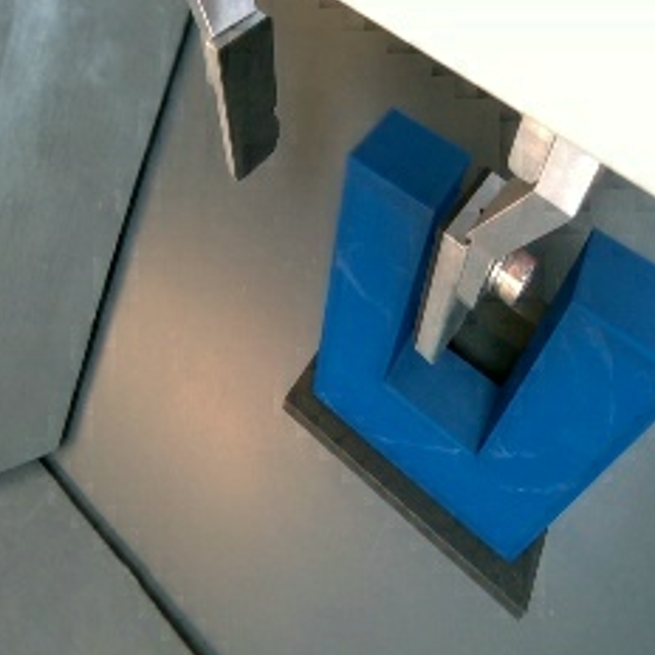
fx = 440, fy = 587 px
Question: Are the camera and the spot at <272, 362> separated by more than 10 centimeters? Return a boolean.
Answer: True

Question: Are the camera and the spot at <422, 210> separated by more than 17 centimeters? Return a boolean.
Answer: False

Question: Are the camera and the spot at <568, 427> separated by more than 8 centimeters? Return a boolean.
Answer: True

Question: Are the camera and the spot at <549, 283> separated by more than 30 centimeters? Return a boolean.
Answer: False

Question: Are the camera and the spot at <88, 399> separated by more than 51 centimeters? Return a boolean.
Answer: False

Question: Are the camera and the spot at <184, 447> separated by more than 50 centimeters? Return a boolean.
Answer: False

